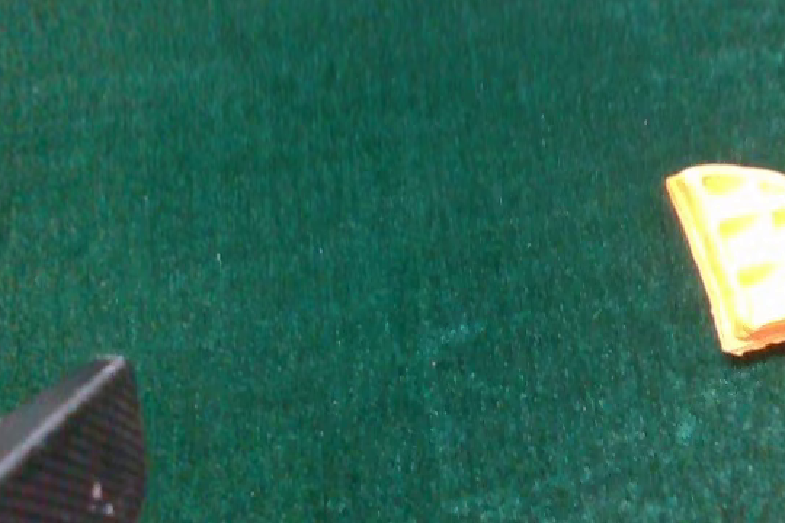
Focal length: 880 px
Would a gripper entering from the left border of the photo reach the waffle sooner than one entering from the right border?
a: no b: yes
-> a
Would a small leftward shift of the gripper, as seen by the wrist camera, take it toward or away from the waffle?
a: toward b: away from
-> b
